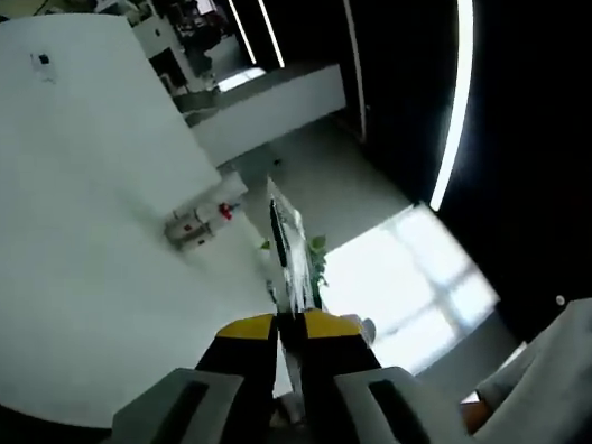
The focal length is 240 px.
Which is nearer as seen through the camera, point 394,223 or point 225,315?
point 225,315

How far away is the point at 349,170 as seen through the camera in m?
3.273

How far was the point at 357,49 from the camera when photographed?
6.963ft

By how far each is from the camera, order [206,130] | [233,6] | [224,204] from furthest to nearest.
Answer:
[233,6] → [206,130] → [224,204]

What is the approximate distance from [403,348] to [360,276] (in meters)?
0.920

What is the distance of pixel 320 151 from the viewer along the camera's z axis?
11.634ft

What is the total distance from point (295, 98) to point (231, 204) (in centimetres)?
284.9

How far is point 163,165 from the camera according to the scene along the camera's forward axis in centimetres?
55.4

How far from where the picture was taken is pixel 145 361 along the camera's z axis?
206 millimetres

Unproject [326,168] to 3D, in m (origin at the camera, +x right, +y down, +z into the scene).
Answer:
(0.446, -0.762, 3.346)

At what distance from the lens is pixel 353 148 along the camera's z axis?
3483mm

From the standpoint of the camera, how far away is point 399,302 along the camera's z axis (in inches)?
86.81

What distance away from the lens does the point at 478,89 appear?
1.430 metres

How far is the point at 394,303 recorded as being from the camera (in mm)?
2217

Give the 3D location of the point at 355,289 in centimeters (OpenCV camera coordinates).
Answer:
(63.2, 72.0, 238.9)

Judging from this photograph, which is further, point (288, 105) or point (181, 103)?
point (288, 105)

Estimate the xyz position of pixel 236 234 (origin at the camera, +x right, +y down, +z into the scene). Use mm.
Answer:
(-269, 60, 1045)

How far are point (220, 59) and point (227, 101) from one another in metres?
3.028

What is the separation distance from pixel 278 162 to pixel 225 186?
3238 millimetres

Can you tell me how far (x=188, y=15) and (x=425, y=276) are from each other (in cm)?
580.5

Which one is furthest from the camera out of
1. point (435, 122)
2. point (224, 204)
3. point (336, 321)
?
point (435, 122)

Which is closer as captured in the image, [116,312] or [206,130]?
[116,312]

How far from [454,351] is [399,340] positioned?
65.5 centimetres
